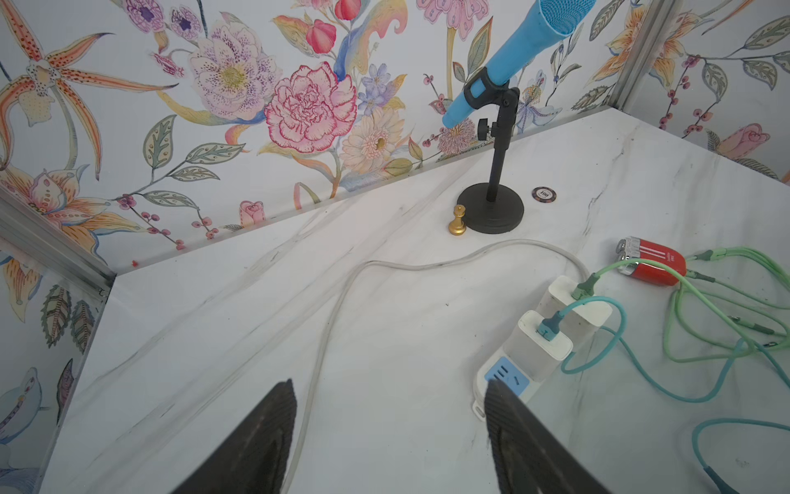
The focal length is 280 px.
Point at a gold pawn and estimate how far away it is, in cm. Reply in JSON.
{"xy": [456, 227], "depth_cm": 45.5}
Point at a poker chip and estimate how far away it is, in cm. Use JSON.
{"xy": [544, 194], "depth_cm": 50.4}
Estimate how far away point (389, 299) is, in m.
0.395
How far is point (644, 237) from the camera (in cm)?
42.5
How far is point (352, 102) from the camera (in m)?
0.479
